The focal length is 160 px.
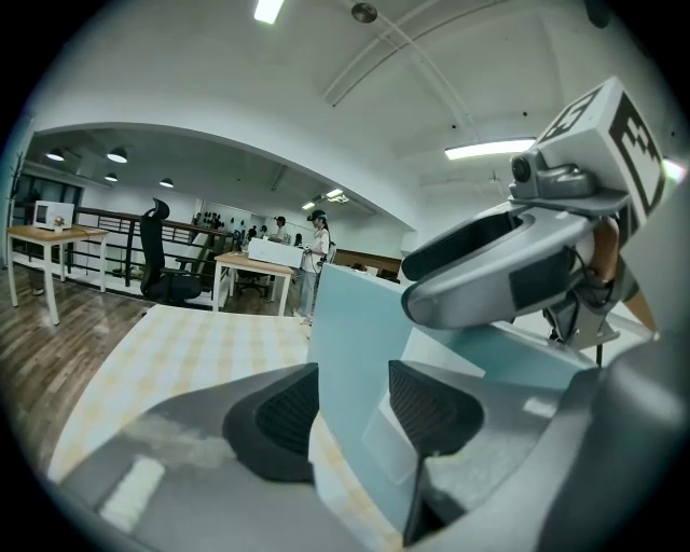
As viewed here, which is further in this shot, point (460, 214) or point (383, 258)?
point (383, 258)

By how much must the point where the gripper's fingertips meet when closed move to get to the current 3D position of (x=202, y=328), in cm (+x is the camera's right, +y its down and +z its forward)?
(-38.2, 6.6, 20.6)

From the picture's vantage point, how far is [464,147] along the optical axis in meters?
1.422

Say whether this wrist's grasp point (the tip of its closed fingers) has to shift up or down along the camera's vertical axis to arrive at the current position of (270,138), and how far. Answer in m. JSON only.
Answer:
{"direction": "up", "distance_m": 1.876}

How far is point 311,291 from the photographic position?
2.277 meters

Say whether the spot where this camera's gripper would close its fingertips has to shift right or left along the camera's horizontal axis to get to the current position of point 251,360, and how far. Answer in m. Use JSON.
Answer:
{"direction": "left", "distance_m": 0.216}

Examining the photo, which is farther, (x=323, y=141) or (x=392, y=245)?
(x=392, y=245)

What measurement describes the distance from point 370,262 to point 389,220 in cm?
134.6

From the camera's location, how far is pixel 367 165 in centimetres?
238.2

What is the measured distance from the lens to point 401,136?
2.211 metres

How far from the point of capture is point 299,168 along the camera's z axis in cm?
197.3

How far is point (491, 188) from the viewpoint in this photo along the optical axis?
2.191 m

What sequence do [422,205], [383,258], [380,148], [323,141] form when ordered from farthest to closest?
[383,258], [422,205], [380,148], [323,141]

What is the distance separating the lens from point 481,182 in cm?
211.5

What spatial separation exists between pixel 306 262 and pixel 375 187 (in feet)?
5.824

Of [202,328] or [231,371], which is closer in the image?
[231,371]

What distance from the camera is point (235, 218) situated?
204.92 inches

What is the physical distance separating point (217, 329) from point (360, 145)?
3.063 m

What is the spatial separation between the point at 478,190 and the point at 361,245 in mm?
3478

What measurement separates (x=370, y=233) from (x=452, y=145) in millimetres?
3232

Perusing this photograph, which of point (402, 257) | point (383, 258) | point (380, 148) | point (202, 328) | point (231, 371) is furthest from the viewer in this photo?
point (383, 258)

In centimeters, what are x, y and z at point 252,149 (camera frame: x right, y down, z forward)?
(-124.9, -168.1, 154.7)

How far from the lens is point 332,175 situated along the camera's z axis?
2143mm

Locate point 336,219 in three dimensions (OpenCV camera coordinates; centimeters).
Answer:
(-56.5, -250.8, 635.8)

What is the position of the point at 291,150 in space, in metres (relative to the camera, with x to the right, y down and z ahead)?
(-0.786, -1.738, 1.748)

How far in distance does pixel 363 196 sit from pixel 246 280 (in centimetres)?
271.6

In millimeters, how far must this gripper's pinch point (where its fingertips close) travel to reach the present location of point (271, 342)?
358
